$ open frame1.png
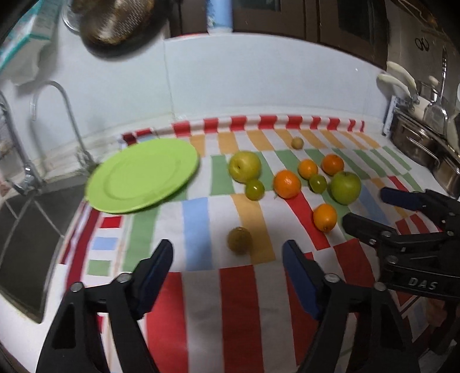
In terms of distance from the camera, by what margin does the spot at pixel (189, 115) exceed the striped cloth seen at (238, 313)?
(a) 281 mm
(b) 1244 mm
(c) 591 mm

(a)

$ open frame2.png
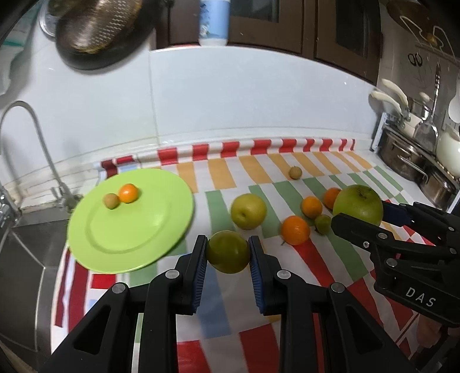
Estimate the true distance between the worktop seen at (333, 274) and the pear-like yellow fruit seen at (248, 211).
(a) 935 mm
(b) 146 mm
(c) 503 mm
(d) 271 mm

(b)

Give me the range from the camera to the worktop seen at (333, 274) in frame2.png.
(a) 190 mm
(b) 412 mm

(a)

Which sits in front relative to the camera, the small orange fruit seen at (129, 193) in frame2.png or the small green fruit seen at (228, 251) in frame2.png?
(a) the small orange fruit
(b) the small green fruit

(b)

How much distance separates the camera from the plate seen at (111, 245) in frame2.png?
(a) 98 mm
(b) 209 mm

(b)

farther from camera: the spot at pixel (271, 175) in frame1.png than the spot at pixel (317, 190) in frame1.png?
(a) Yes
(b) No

(a)

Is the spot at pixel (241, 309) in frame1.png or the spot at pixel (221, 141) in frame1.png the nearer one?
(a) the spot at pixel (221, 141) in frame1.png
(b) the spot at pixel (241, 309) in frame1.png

(b)

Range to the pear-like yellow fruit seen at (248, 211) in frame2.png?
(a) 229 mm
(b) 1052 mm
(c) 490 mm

(a)

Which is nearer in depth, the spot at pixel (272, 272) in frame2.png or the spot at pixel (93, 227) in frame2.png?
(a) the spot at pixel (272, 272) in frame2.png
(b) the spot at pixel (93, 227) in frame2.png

(a)

